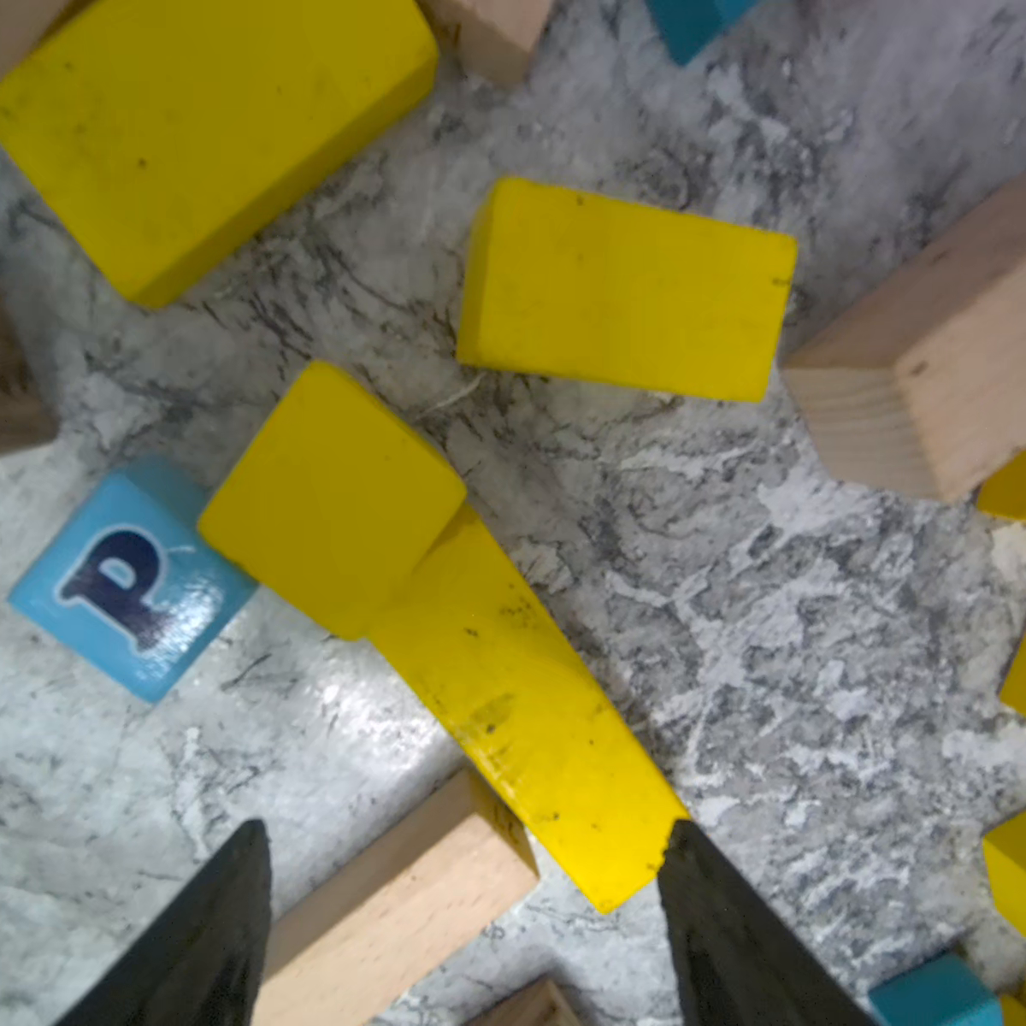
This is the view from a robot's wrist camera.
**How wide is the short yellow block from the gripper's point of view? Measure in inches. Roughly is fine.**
The short yellow block measures 1 inch across.

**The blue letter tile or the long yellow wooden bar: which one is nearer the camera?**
Of the two, the blue letter tile and the long yellow wooden bar, the one nearest the camera is the blue letter tile.

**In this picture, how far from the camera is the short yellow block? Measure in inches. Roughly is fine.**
The short yellow block has a depth from the camera of 3 inches.

